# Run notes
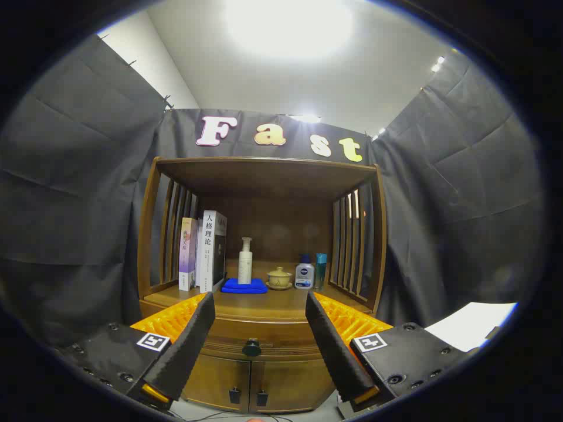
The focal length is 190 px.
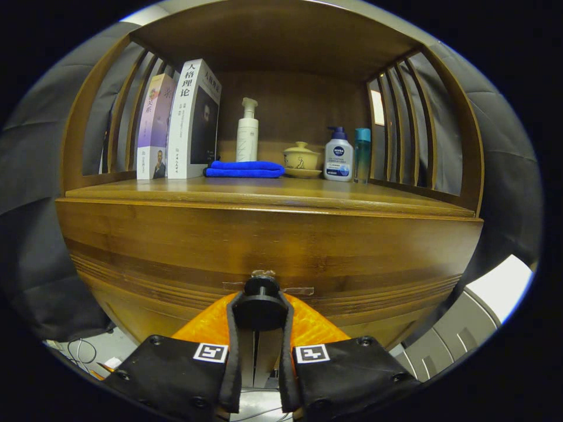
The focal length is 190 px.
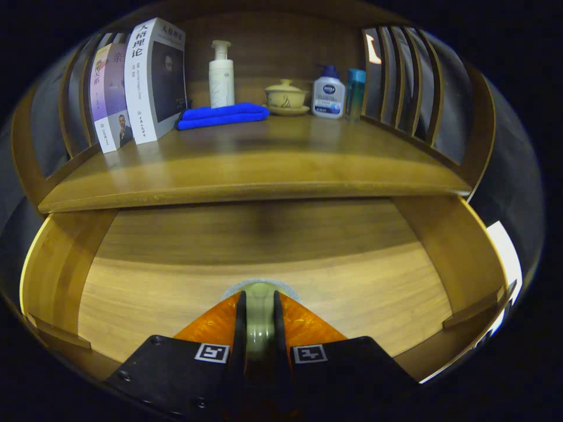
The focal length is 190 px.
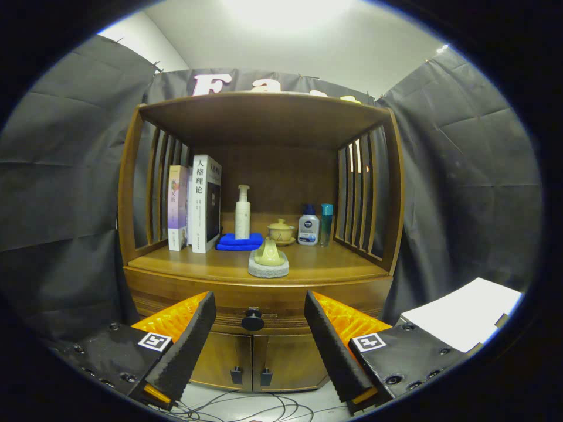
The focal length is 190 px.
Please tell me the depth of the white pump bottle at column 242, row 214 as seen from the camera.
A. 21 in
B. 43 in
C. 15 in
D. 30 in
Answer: A. 21 in
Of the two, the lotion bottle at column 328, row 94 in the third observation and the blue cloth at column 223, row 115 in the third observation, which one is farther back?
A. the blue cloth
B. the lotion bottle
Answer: B. the lotion bottle
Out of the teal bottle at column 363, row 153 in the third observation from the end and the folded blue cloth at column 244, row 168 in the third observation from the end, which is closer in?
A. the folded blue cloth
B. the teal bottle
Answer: A. the folded blue cloth
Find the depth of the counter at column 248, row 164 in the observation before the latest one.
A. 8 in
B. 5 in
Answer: B. 5 in
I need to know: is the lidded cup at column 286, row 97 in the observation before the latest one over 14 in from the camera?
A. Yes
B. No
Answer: B. No
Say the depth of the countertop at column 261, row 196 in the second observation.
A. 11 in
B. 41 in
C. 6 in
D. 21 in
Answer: C. 6 in
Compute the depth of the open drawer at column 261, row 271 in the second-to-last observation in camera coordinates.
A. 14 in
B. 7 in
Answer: B. 7 in
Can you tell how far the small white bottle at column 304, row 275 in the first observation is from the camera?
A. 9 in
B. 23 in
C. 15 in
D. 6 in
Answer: B. 23 in
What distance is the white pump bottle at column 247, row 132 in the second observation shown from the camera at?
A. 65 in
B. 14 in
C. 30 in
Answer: B. 14 in
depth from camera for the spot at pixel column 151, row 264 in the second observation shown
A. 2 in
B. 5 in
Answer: B. 5 in
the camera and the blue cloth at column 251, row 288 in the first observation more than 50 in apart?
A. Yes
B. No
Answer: B. No
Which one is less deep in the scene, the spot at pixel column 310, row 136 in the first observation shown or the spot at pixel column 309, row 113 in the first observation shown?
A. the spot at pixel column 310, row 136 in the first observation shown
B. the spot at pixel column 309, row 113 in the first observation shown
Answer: A. the spot at pixel column 310, row 136 in the first observation shown
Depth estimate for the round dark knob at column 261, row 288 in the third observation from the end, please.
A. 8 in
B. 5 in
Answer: B. 5 in
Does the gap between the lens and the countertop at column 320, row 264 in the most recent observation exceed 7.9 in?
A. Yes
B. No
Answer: A. Yes
